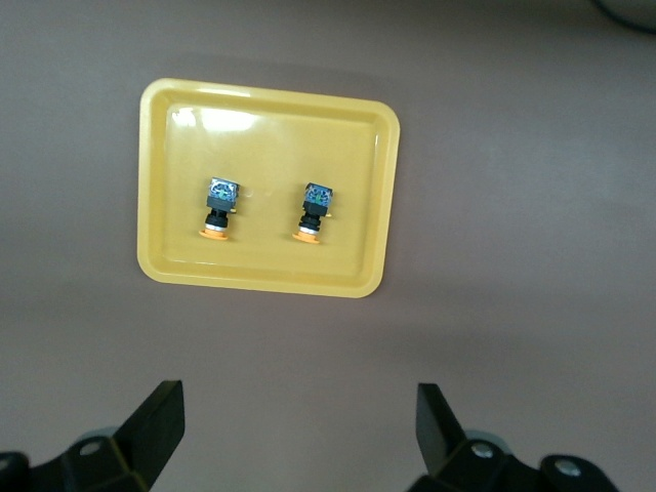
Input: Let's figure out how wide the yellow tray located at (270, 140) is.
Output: 0.334 m
